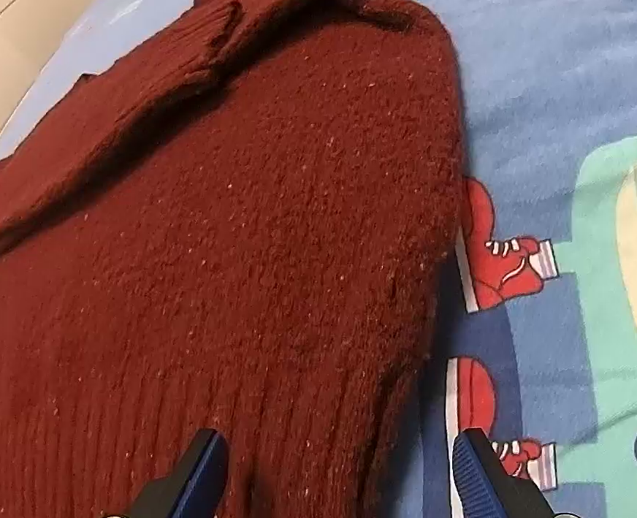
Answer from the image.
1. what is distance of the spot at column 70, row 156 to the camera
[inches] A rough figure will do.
11 inches
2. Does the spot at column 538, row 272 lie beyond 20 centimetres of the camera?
nope
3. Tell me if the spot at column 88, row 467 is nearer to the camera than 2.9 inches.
nope
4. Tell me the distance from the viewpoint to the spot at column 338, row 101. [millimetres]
184 millimetres
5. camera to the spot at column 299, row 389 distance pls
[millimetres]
130 millimetres
